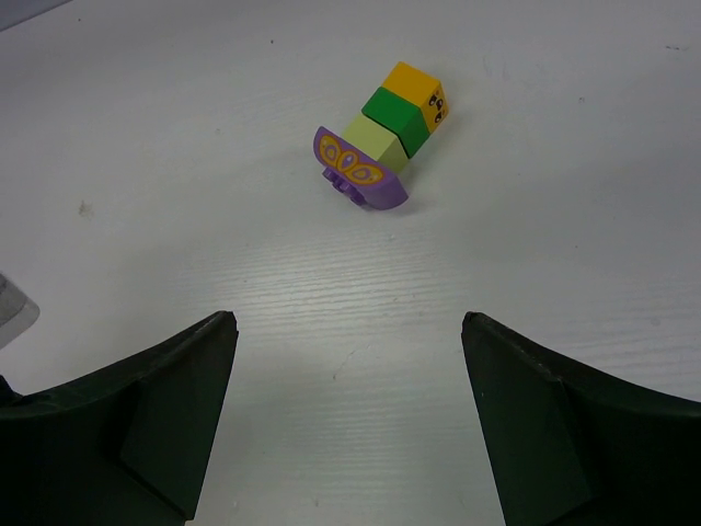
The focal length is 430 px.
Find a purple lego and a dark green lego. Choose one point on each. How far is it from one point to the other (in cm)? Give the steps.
Purple lego: pixel (370, 185), depth ~ 24.2 cm
Dark green lego: pixel (392, 112), depth ~ 25.0 cm
Difference in the image plane ~ 4.6 cm
Depth difference = 25.0 - 24.2 = 0.8 cm
Straight-line distance = sqrt(difference in the image plane**2 + depth difference**2) = sqrt(4.6**2 + 0.8**2) = 4.7 cm
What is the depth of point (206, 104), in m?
0.35
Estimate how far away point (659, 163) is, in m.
0.22
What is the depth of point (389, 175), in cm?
24.0
